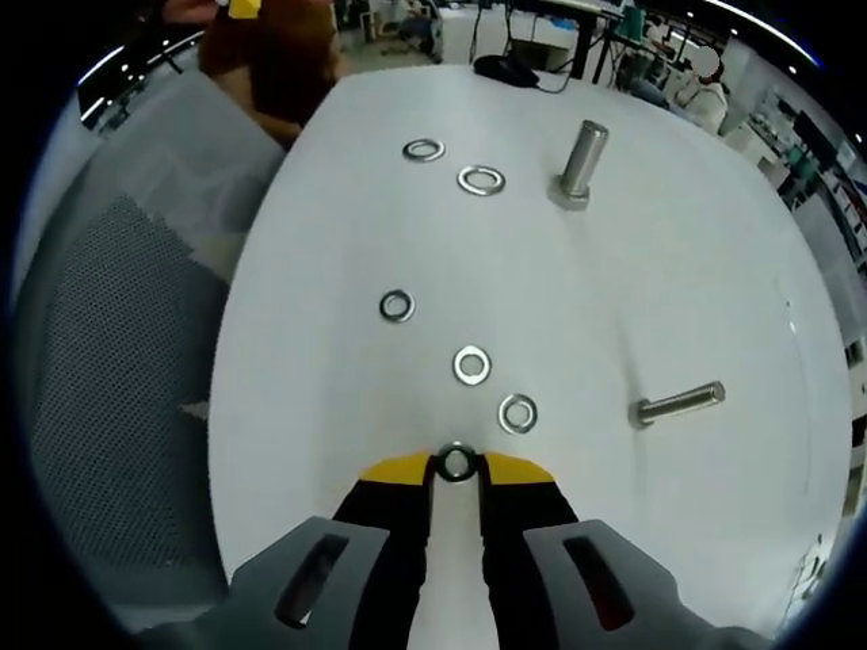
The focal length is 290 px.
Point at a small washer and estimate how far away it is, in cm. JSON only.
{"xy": [468, 352], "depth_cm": 14.3}
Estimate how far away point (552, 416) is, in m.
0.130
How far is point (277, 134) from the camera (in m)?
0.445
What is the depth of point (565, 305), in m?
0.153
